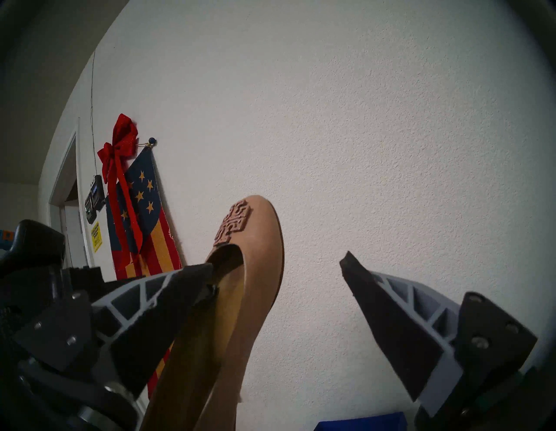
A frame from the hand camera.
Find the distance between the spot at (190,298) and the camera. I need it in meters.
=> 0.094 m
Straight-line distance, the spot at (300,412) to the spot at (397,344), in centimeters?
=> 45.8 cm
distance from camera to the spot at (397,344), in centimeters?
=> 6.8 cm
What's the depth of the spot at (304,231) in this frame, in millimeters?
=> 378 mm
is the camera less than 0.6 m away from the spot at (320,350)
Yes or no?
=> Yes
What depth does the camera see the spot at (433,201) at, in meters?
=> 0.287 m
